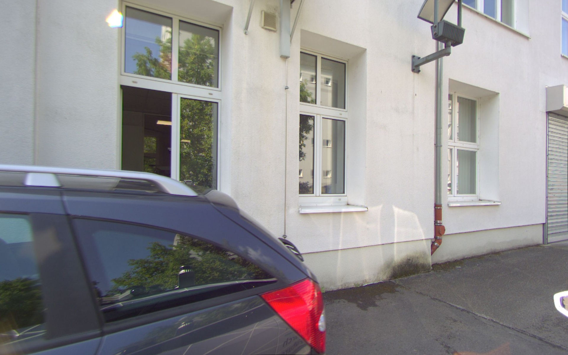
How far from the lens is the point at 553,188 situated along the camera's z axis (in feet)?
25.4

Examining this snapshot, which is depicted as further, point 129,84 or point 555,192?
point 555,192

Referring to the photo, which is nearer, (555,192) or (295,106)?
(295,106)

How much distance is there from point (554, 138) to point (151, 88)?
9788 mm

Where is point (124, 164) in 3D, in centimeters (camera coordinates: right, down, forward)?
(-156, -13, 279)

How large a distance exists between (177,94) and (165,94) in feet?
0.40

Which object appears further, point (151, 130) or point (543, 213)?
point (543, 213)

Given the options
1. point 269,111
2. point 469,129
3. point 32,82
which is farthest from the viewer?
point 469,129

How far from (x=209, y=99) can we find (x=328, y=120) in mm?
1606

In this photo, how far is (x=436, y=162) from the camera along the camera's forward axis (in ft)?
17.1

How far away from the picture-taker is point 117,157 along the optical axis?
109 inches

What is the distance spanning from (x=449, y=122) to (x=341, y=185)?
275 centimetres

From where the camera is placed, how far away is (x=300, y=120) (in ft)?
12.6

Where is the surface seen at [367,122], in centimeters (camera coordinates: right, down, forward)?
(138, -93, 496)

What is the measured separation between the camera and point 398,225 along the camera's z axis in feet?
15.5

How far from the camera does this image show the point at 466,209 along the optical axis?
5863mm

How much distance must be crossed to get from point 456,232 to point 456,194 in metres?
0.70

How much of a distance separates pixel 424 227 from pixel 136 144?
4.56m

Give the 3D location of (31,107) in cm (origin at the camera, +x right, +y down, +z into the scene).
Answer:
(-224, -61, 255)

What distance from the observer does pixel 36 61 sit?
2532 millimetres

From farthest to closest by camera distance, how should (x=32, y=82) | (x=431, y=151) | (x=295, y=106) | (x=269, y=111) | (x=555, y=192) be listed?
1. (x=555, y=192)
2. (x=431, y=151)
3. (x=269, y=111)
4. (x=295, y=106)
5. (x=32, y=82)

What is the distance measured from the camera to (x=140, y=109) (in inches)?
112

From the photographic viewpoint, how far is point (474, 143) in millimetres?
6718
